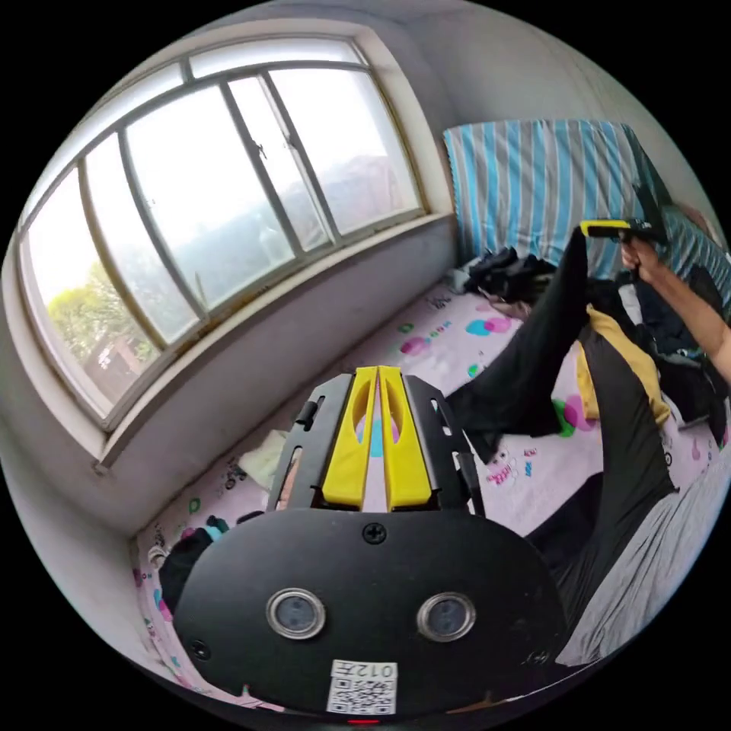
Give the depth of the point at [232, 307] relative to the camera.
About 89.2 centimetres.
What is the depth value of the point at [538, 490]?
About 52.7 centimetres.
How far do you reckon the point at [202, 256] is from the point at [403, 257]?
About 114.4 centimetres.
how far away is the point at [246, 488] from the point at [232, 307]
About 87.4 centimetres.
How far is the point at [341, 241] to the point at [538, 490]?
About 151.0 centimetres.
